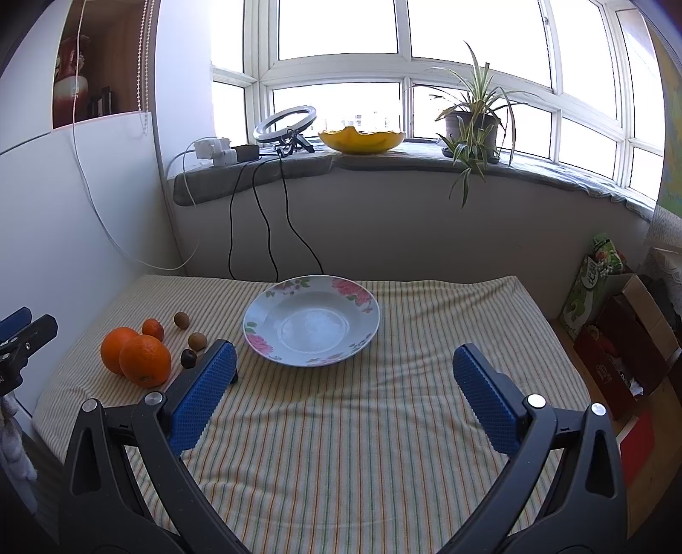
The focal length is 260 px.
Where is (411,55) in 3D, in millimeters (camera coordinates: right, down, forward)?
(326, -1009, 905)

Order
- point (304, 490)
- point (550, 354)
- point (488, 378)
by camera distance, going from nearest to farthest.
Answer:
point (488, 378), point (304, 490), point (550, 354)

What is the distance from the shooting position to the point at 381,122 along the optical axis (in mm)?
1144

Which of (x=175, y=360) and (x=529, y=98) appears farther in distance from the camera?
(x=529, y=98)

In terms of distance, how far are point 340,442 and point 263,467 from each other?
79 millimetres

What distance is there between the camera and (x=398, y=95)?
3.455 ft

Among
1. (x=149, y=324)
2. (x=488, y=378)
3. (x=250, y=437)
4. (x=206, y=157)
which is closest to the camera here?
(x=488, y=378)

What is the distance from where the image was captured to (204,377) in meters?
0.08

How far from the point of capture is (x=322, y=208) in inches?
21.90

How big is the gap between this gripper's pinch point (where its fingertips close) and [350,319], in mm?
231

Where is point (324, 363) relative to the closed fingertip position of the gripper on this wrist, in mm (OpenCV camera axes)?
(-20, 65, 141)

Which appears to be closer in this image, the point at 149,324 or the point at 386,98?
the point at 149,324

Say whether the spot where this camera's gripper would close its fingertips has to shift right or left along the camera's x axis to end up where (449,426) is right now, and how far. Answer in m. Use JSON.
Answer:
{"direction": "right", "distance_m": 0.107}

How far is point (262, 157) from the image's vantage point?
0.59 metres

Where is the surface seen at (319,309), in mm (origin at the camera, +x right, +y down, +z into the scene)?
(-34, 60, 386)

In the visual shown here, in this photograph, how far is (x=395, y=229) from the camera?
1.861ft

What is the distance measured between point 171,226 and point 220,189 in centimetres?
21.7

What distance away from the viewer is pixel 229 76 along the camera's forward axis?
78.1 centimetres

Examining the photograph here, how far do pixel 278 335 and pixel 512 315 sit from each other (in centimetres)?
35.0

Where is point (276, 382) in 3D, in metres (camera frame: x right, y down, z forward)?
(-0.077, 0.132, 0.282)

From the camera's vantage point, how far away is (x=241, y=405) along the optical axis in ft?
0.82

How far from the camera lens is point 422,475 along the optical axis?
0.18 metres

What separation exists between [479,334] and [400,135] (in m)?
0.43

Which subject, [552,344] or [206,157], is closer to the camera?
[552,344]

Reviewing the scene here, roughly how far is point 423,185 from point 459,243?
162mm

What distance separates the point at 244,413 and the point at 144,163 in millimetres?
619

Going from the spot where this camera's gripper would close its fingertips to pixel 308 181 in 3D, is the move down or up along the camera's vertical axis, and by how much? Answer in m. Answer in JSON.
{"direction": "up", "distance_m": 0.221}
